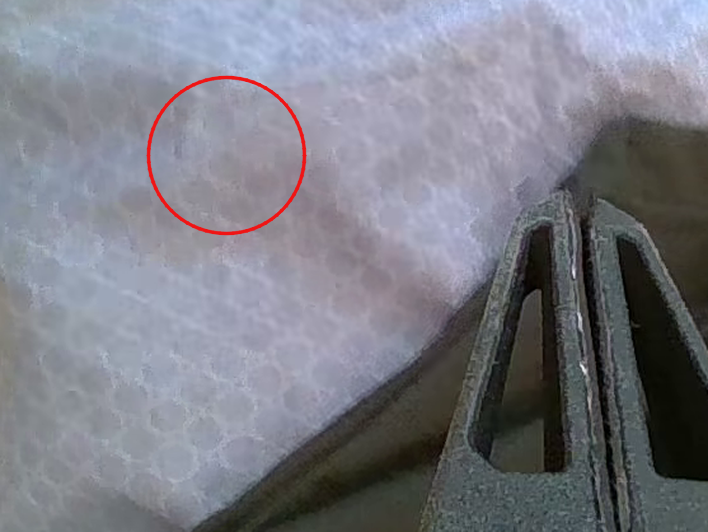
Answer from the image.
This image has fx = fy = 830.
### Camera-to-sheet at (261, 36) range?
18.6 cm

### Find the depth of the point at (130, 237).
18.1 cm

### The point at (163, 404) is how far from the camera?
17.4 cm

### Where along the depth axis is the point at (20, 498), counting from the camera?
18.5 cm

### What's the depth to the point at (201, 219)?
17.9 cm

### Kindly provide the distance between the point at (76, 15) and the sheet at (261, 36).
4.0 cm

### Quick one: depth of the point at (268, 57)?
18.5 cm

